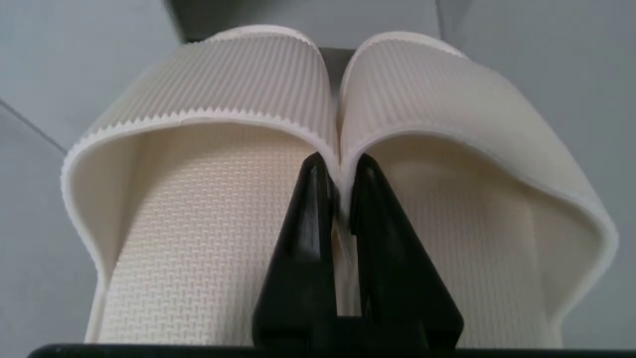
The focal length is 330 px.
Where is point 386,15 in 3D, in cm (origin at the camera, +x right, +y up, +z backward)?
(8.8, 19.5, -38.9)

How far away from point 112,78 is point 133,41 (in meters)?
0.069

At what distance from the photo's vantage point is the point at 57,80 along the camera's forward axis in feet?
1.171

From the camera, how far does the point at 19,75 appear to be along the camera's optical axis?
1.162 ft

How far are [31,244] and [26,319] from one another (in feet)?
0.477

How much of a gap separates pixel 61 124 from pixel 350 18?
403 millimetres

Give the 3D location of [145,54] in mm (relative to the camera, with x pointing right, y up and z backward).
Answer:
(-166, 120, -317)

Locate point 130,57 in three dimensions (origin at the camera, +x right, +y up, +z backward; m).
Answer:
(-0.183, 0.119, -0.322)

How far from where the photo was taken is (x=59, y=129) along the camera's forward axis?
441 mm

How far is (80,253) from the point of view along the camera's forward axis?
2.079 feet

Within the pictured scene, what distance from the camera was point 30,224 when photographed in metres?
0.656

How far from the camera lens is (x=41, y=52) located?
0.323 m

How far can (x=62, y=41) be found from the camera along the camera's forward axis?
309 millimetres

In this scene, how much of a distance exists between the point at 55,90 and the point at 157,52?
6.30 inches

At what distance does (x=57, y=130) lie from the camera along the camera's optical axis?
17.39 inches

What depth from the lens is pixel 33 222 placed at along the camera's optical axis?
0.656 meters
